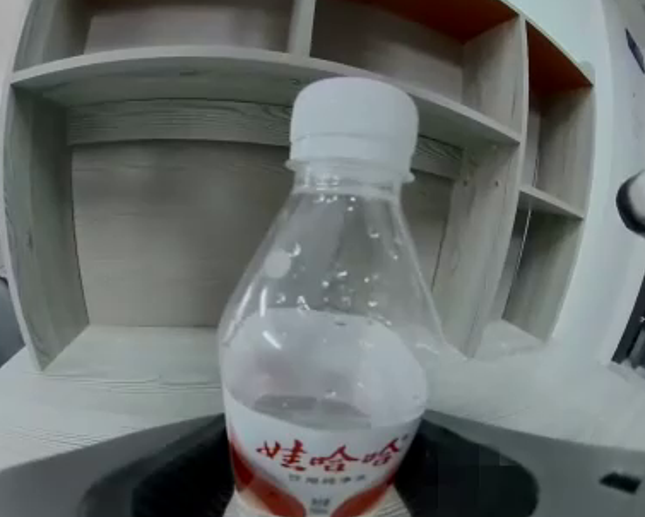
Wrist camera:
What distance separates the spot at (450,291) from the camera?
42.5 centimeters
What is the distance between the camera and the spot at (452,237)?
42.9 centimeters
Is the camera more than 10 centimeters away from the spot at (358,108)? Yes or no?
no
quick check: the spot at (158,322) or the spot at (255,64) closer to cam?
the spot at (255,64)
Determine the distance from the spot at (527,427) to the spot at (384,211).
34.6 centimeters
